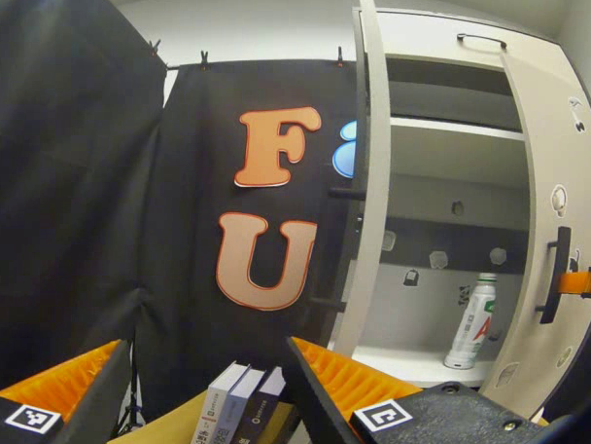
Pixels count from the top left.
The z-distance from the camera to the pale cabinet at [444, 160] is 0.589 m.
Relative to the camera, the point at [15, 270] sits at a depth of 0.416 m.
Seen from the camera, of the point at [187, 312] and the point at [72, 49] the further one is the point at [187, 312].
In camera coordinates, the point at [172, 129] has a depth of 0.947 m.
